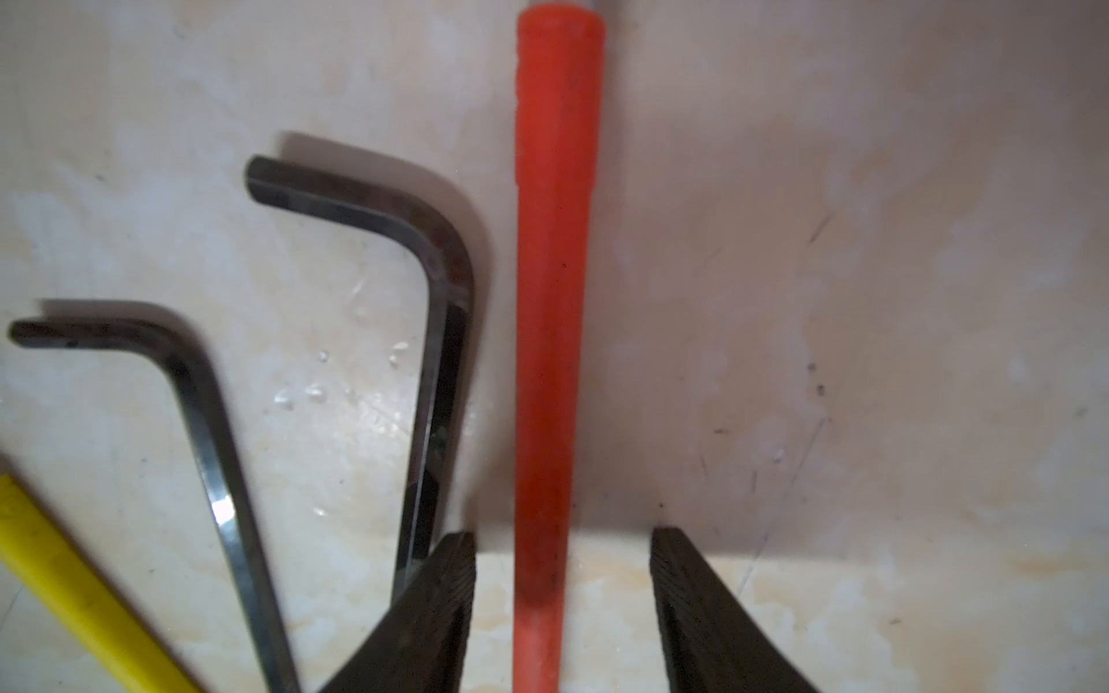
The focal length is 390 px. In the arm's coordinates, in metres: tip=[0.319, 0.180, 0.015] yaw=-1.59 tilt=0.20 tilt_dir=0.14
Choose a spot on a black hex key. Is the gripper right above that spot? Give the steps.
Black hex key: pixel (443, 360)
Where the gripper would land: (556, 564)
Error right in the picture ≈ -0.025 m
Error up in the picture ≈ 0.048 m
Picture right, in the arm's axes = (cos(yaw), sin(yaw)) = (cos(-1.59), sin(-1.59)) = (-0.019, -1.000)
Picture up, in the arm's axes = (-sin(yaw), cos(yaw)) = (1.000, -0.019)
Move = error right × picture right + error up × picture up = -0.025 × (-0.019, -1.000) + 0.048 × (1.000, -0.019) = (0.048, 0.024) m
New position = tip + move = (0.319, 0.180) + (0.048, 0.024) = (0.367, 0.204) m
Length of the move = √(0.048² + 0.024²) = 0.054 m
Lined up (within 0.02 m)? 0.054 ≥ 0.02, so no
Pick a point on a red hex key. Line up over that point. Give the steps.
Red hex key: pixel (555, 301)
Where the gripper would land: (556, 564)
Error right in the picture ≈ 0.000 m
Error up in the picture ≈ 0.062 m
Picture right, in the arm's axes = (cos(yaw), sin(yaw)) = (cos(-1.59), sin(-1.59)) = (-0.019, -1.000)
Picture up, in the arm's axes = (-sin(yaw), cos(yaw)) = (1.000, -0.019)
Move = error right × picture right + error up × picture up = 0.000 × (-0.019, -1.000) + 0.062 × (1.000, -0.019) = (0.062, -0.001) m
New position = tip + move = (0.319, 0.180) + (0.062, -0.001) = (0.381, 0.179) m
Length of the move = √(0.062² + (-0.001)²) = 0.062 m
Lined up before the move (within 0.02 m)? 0.062 ≥ 0.02, so no
